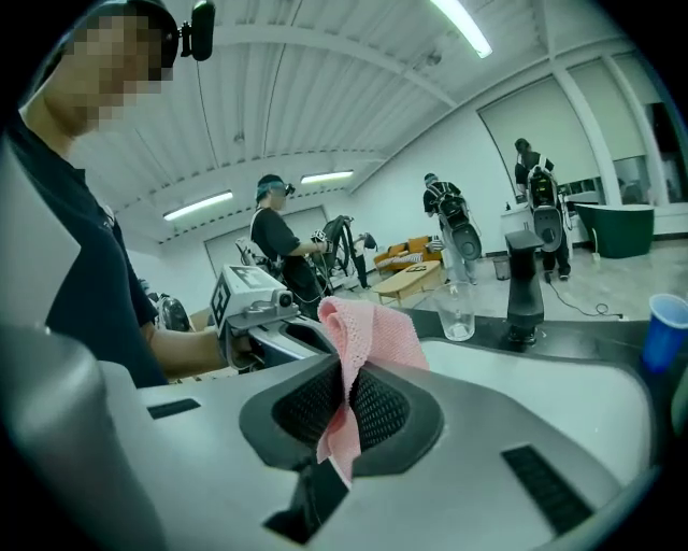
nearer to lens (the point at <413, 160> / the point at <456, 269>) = the point at <456, 269>
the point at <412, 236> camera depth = 3.77 metres
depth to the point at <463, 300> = 0.25 metres
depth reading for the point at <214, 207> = 2.69 metres
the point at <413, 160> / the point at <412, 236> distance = 1.74 metres
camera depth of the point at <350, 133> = 2.32 metres
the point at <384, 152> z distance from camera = 3.22 metres
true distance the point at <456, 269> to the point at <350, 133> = 2.81 metres
